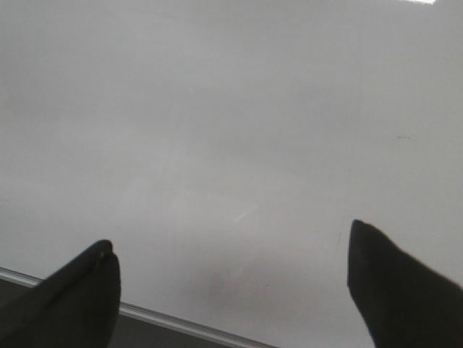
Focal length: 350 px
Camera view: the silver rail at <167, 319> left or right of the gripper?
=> Left, I think.
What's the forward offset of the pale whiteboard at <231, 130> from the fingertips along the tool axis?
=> Looks like 194 mm.
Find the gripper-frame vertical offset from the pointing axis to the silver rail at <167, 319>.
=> It's 218 mm down.
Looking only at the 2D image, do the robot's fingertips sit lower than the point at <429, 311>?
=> No.
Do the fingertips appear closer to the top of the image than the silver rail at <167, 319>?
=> Yes.
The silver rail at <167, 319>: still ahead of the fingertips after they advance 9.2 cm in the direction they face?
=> Yes.
